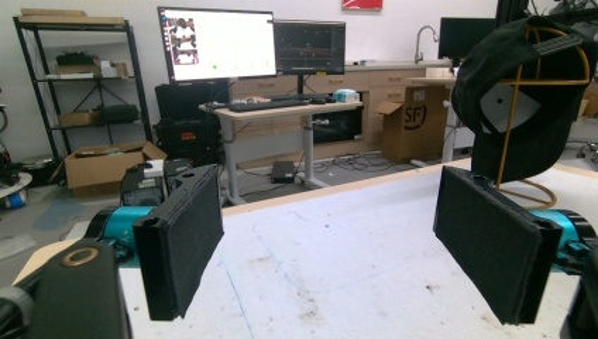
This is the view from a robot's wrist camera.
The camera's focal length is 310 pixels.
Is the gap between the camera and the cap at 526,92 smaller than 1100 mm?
Yes
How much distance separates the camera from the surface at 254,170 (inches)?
~106.7 in
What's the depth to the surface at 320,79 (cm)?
~271.0 cm
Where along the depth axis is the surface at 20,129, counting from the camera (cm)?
~250.0 cm
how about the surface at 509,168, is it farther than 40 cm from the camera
Yes
